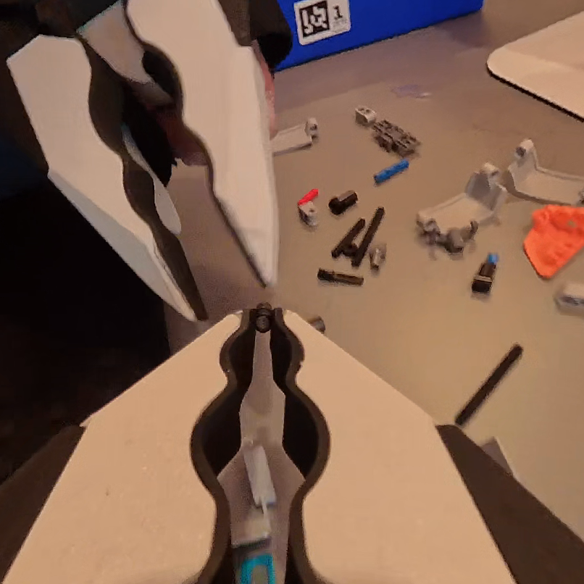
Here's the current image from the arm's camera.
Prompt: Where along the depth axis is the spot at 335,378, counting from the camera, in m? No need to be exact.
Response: 0.11 meters

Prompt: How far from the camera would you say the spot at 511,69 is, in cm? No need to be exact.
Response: 42 centimeters

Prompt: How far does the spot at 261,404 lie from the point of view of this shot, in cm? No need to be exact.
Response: 25 centimeters

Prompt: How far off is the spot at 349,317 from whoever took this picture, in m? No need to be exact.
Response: 0.28 meters

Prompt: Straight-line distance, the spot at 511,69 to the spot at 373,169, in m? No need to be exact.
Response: 0.13 meters

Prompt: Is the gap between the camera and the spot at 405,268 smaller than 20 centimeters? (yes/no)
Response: no

